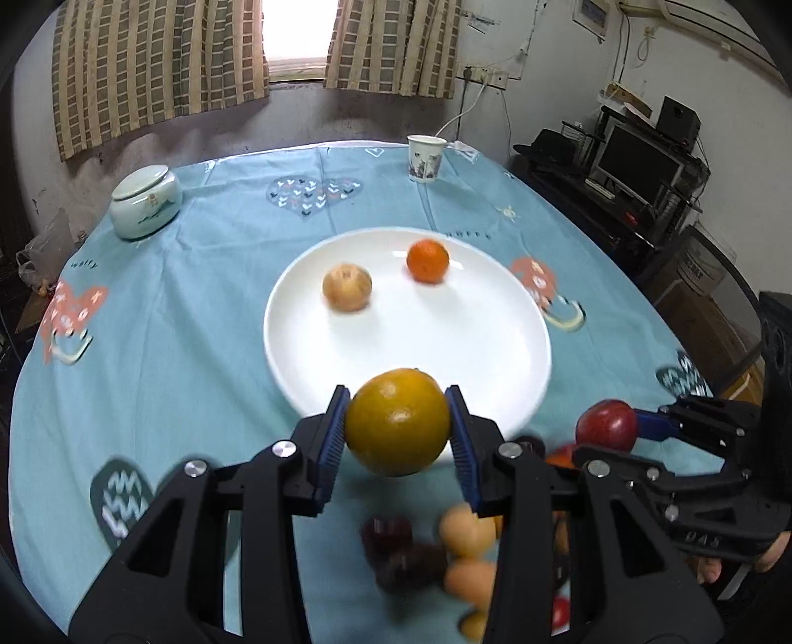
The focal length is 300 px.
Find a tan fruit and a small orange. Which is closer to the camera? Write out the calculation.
Tan fruit: pixel (347, 288), depth ~ 26.6 cm
Small orange: pixel (427, 260), depth ~ 30.3 cm
Depths: 26.6 < 30.3
Closer: tan fruit
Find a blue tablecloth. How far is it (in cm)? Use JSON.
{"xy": [198, 278], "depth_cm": 29.8}
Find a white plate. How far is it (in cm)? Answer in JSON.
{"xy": [495, 347], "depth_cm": 27.9}
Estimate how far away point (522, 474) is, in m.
0.067
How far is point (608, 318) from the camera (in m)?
0.328
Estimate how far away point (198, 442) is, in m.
0.185
